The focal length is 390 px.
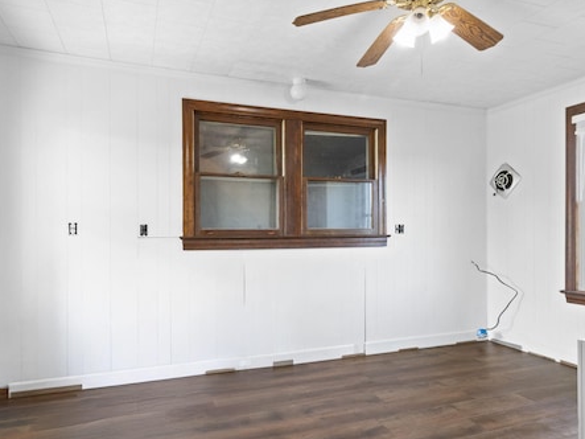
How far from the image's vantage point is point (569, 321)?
12.5 ft

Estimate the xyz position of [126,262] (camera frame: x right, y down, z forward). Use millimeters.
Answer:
(-1376, 357, 3146)

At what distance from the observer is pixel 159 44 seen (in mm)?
2896

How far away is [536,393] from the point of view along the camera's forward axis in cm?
306

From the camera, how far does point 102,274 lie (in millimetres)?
3071

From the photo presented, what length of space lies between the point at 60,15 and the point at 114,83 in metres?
0.73

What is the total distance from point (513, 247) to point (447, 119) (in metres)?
1.57

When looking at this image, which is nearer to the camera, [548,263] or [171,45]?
[171,45]

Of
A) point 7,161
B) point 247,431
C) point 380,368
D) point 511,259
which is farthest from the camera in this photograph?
point 511,259

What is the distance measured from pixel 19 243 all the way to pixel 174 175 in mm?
1293

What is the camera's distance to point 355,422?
2518mm

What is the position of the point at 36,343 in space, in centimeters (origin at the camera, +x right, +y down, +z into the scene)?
(-197, 95, 287)

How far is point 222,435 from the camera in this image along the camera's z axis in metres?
2.31

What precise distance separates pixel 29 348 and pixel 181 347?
1.14 m

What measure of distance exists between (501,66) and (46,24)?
3.53m

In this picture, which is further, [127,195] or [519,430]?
[127,195]

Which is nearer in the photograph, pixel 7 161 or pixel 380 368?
pixel 7 161

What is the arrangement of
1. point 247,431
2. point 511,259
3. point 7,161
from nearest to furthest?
point 247,431, point 7,161, point 511,259

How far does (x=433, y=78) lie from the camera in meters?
3.71

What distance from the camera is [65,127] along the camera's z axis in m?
3.02

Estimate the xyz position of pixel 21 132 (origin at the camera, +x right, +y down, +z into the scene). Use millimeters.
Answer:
(-2069, -657, 2906)

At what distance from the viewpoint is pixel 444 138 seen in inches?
177

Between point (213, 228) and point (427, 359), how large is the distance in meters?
2.43
